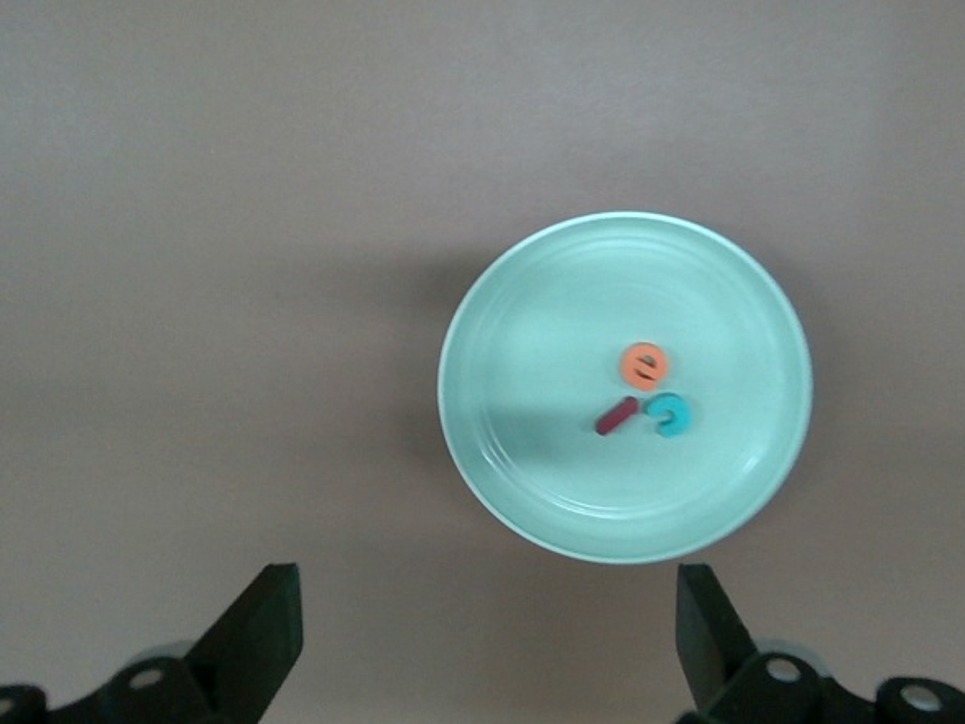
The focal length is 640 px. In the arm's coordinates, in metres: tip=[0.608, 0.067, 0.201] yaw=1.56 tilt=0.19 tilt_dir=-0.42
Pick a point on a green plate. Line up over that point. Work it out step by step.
Green plate: at (543, 362)
Where the gripper would land: (539, 355)
Offset right in the picture ≈ 0.002 m
Offset up in the picture ≈ -0.004 m
Picture right, in the arm's axes = (cos(yaw), sin(yaw)) = (cos(1.56), sin(1.56)) = (0.011, 1.000)
Picture up, in the arm's axes = (-sin(yaw), cos(yaw)) = (-1.000, 0.011)
Move = offset right · picture right + offset up · picture up = 0.002 · (0.011, 1.000) + (-0.004) · (-1.000, 0.011) = (0.004, 0.002) m
New position = tip + move = (0.608, 0.067) + (0.004, 0.002) = (0.612, 0.069) m
Length of the move = √(0.004² + 0.002²) = 0.004 m
Lined up already (within 0.02 m)? 0.004 < 0.02, so yes
